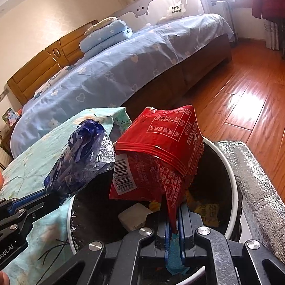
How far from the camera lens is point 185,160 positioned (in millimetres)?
94

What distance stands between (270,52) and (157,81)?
4.983 feet

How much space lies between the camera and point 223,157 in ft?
0.48

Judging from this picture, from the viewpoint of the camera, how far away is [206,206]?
0.769 feet

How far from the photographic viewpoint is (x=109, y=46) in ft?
4.80

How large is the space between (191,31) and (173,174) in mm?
1092

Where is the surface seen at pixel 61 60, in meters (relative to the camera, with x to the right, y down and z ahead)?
(-1.316, -1.281, 2.071)

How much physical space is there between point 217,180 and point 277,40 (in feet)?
6.86

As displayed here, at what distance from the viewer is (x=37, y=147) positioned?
36.9 cm

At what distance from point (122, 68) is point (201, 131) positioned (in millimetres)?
508

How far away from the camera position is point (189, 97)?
1062 mm

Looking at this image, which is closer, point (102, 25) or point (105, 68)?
point (105, 68)

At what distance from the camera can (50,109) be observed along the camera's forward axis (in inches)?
21.65

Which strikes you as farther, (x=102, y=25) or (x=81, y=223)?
(x=102, y=25)

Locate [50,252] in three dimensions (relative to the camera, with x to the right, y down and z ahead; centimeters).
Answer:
(-11.9, 12.4, 13.8)

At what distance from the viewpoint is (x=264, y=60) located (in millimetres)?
1099

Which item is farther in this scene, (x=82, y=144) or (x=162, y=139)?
(x=82, y=144)

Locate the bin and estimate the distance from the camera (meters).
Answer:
(231, 177), 0.128 meters
